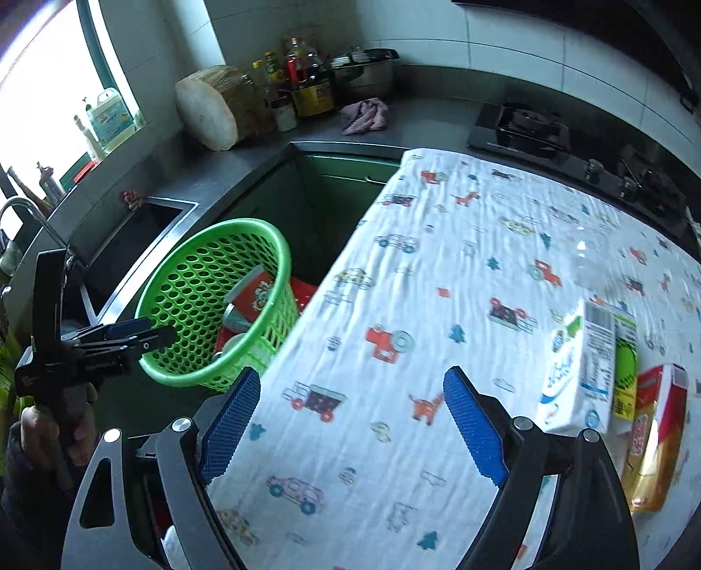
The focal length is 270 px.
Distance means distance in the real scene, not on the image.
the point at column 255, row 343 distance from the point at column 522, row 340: 27 cm
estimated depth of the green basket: 47 cm
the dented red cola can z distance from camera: dented red cola can not visible
